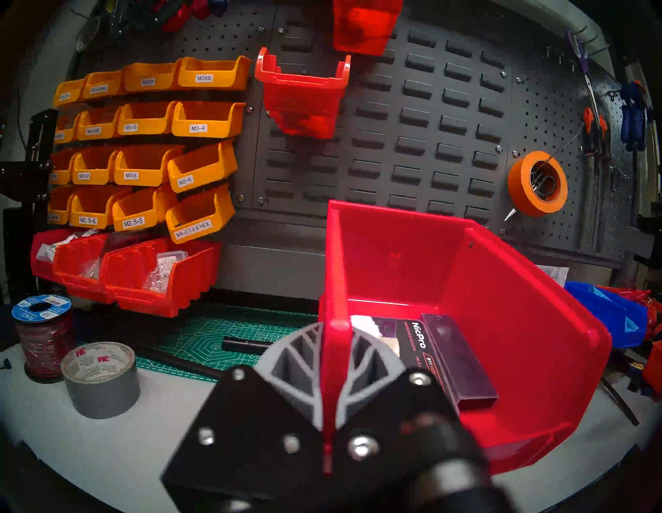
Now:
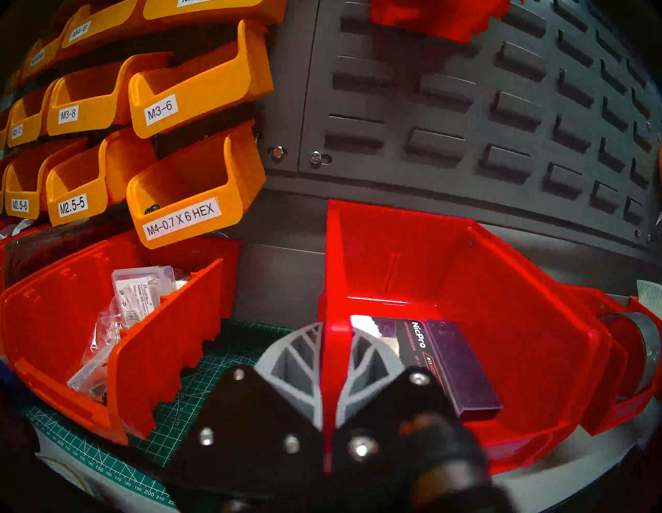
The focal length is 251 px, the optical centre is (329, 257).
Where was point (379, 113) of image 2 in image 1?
[291, 178]
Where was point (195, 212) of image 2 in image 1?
[200, 226]
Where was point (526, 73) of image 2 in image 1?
[371, 146]
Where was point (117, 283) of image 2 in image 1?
[159, 259]
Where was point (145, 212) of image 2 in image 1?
[175, 226]
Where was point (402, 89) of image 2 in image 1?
[301, 165]
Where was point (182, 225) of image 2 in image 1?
[194, 231]
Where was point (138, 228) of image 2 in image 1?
[171, 234]
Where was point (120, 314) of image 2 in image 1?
[159, 274]
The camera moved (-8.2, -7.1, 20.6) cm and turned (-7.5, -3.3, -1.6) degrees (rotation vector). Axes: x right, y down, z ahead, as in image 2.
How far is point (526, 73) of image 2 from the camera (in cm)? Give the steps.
In image 1: (371, 146)
Lens distortion: too large to triangulate
Depth by eye ≈ 18.5 cm
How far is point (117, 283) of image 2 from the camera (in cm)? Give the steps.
In image 1: (159, 259)
Lens distortion: too large to triangulate
Depth by eye ≈ 16.6 cm
